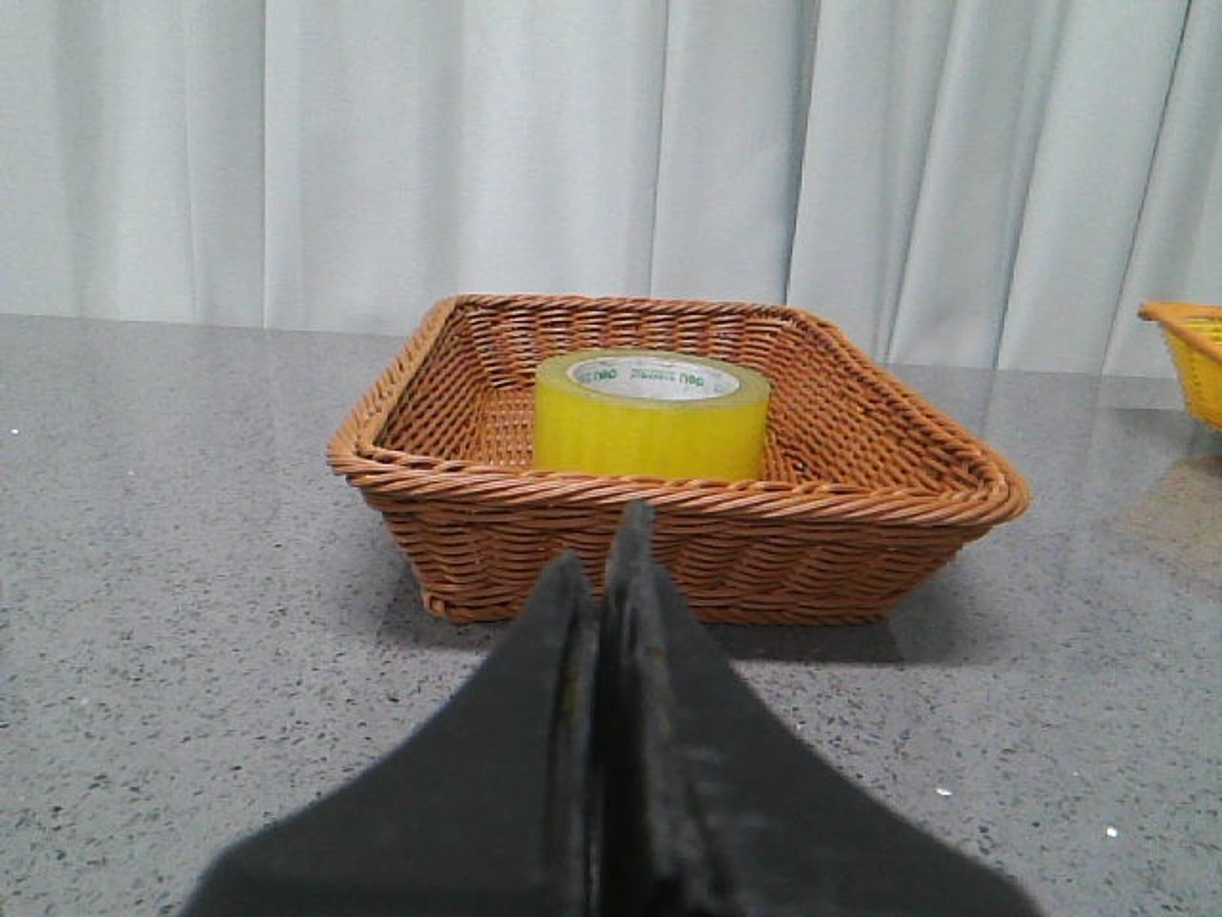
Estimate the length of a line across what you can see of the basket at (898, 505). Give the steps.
Real size: about 23.9 cm
Edges: (329, 455), (1005, 463)
Apparent size = sqrt((1005 - 329)^2 + (463 - 455)^2) = 676 px
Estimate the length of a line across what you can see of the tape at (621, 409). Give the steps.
Real size: about 10.4 cm
Edges: (534, 408), (765, 417)
Apparent size = sqrt((765 - 534)^2 + (417 - 408)^2) = 231 px
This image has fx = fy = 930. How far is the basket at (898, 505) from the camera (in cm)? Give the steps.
Distance = focal length * real size / apparent size = 930 * 23.9 / 676 = 32.9 cm
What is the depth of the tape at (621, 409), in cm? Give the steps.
Distance = focal length * real size / apparent size = 930 * 10.4 / 231 = 41.9 cm
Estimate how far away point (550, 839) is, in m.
0.06
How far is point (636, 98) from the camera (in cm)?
72.7
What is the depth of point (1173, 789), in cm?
27.4
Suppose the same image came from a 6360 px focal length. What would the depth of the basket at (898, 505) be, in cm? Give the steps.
Distance = focal length * real size / apparent size = 6360 * 23.9 / 676 = 224.9 cm
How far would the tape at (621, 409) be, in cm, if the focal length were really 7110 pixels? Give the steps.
Distance = focal length * real size / apparent size = 7110 * 10.4 / 231 = 320.1 cm
